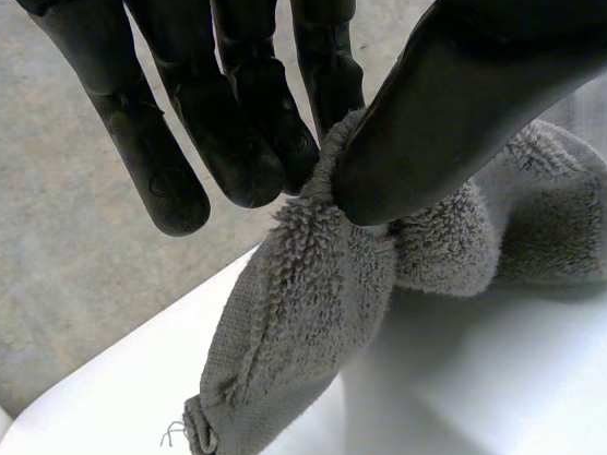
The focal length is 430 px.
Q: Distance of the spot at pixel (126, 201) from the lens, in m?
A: It's 0.581m away.
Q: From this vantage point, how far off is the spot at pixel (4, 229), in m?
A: 0.537m.
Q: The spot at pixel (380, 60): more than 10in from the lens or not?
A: yes
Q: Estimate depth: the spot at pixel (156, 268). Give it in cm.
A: About 60.2cm.
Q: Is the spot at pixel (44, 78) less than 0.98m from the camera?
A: yes
